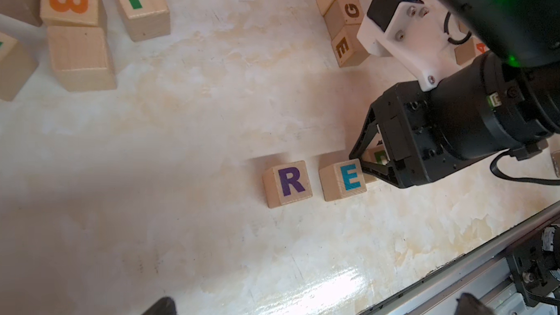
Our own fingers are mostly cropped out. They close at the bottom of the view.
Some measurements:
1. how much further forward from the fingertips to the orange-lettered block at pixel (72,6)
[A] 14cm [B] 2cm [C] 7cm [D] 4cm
A
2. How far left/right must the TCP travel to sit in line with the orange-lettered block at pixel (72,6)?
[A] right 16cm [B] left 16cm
B
